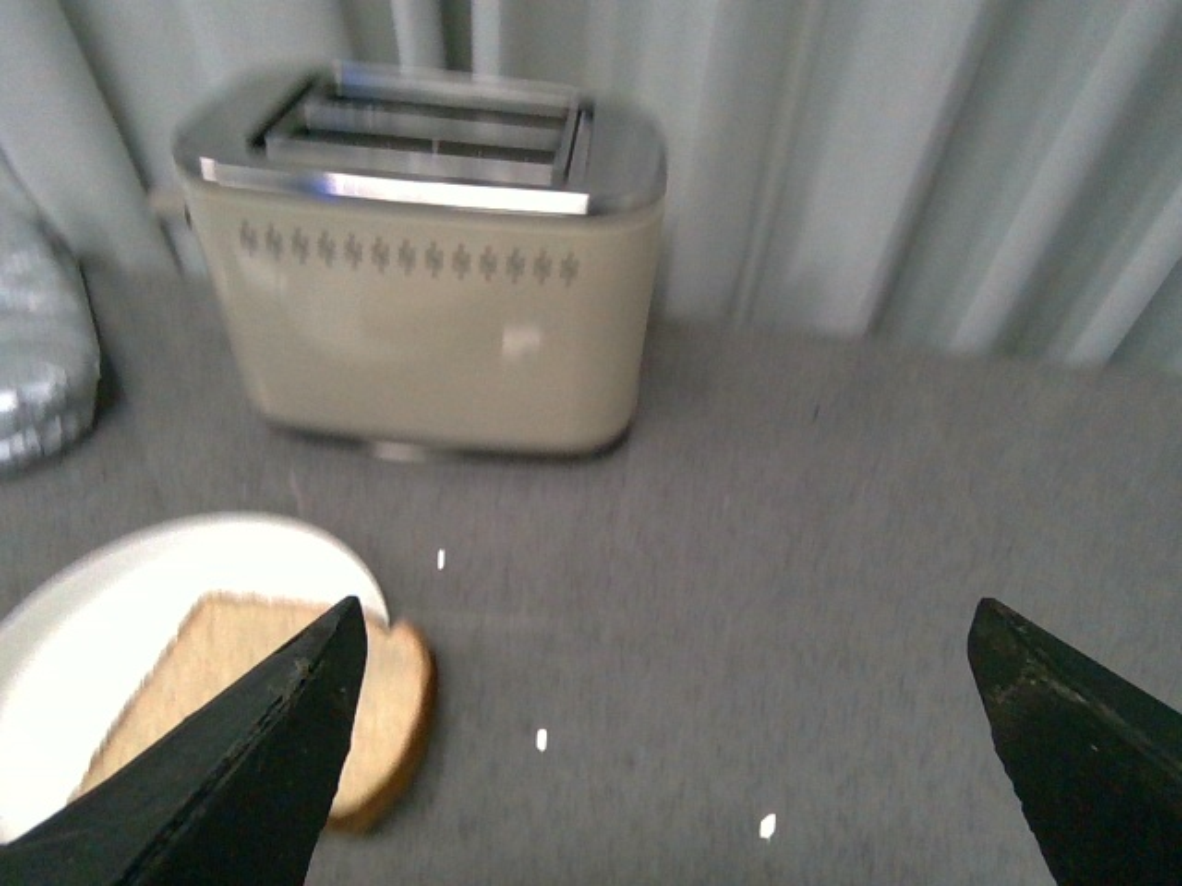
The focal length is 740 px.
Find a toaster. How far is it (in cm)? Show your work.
Pixel: (433, 244)
Edge pixels: (199, 236), (653, 280)
Size in pixels = sqrt((653 - 199)^2 + (280 - 236)^2) = 456 px
Real size: about 23.2 cm
Distance from the camera = focal length * real size / size in pixels = 740 * 23.2 / 456 = 37.6 cm
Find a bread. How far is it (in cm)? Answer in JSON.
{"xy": [228, 635], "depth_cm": 34.7}
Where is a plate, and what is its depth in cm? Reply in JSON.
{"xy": [87, 635], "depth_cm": 35.9}
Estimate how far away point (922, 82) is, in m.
0.475
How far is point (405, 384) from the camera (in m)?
0.418
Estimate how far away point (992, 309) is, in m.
0.583
